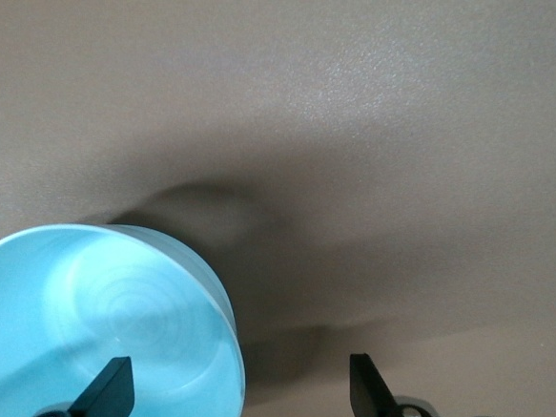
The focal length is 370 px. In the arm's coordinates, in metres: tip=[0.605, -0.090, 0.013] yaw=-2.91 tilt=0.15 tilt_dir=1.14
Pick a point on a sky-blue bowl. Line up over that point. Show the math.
Sky-blue bowl: pixel (103, 315)
Spot straight below the gripper: (248, 341)
Offset right in the picture ≈ -0.072 m
Offset up in the picture ≈ 0.014 m
Picture right, in the arm's axes = (cos(yaw), sin(yaw)) = (cos(-2.91), sin(-2.91)) = (-0.973, -0.230)
Picture up, in the arm's axes = (-sin(yaw), cos(yaw)) = (0.230, -0.973)
Move = offset right × picture right + offset up × picture up = -0.072 × (-0.973, -0.230) + 0.014 × (0.230, -0.973) = (0.073, 0.003) m
Target = tip + move = (0.605, -0.090) + (0.073, 0.003) = (0.678, -0.087) m
Distance to move = √(0.073² + 0.003²) = 0.073 m
Lined up already (within 0.02 m)? 0.073 ≥ 0.02, so no
